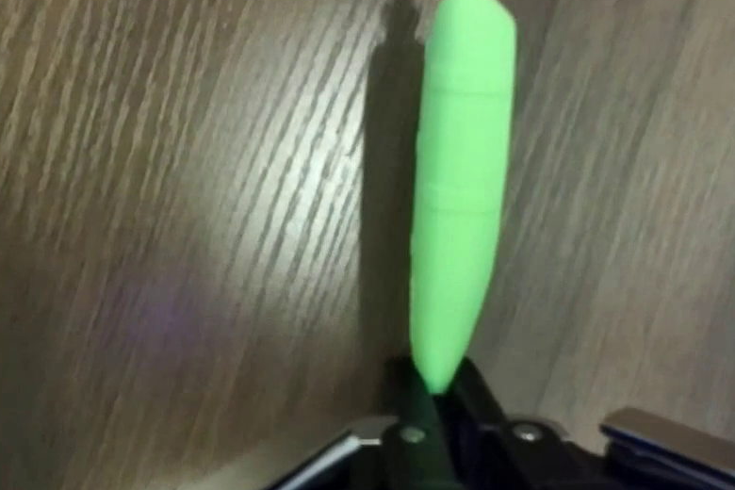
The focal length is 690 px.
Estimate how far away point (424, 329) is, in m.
0.15
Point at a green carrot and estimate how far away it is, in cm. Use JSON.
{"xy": [463, 165], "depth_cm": 14.5}
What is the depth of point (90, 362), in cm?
15.4
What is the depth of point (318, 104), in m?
0.16
